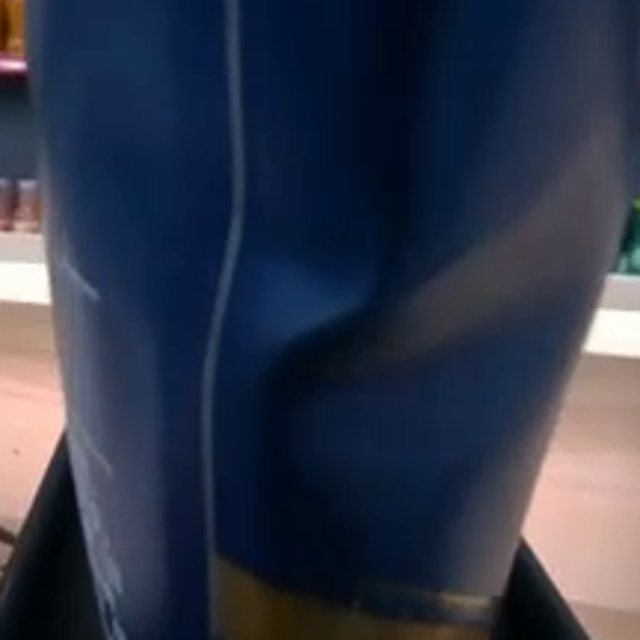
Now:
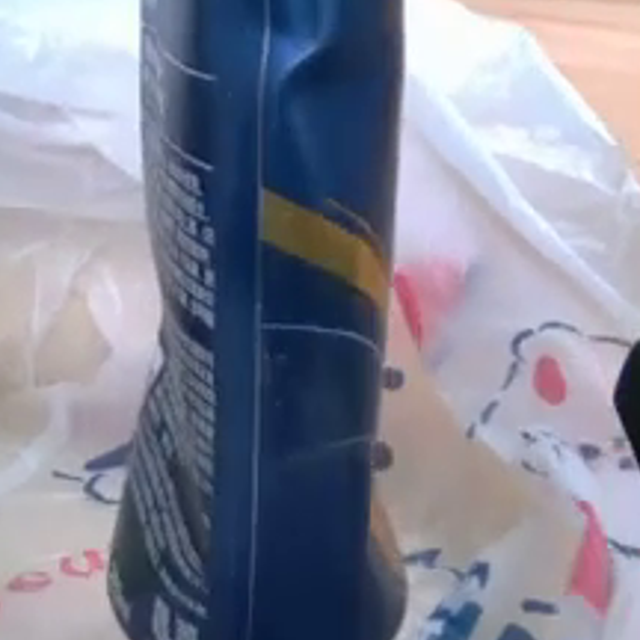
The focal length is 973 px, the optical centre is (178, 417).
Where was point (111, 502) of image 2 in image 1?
out of view
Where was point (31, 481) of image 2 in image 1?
out of view
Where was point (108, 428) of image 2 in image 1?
out of view
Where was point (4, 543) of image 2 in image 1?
out of view
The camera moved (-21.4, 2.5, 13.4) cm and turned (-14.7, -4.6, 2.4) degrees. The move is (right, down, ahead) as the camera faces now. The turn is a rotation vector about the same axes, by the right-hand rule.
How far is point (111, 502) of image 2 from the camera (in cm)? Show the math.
Match in image 1: out of view, so can't triangulate
Depth by eye ≈ 26.7 cm
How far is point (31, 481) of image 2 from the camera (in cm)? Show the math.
Match in image 1: out of view, so can't triangulate
Depth by eye ≈ 27.6 cm
